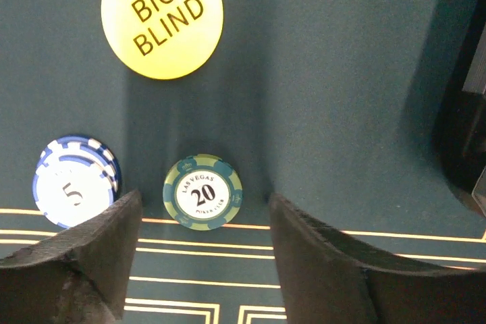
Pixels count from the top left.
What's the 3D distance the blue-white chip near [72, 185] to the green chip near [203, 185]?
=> 6.3cm
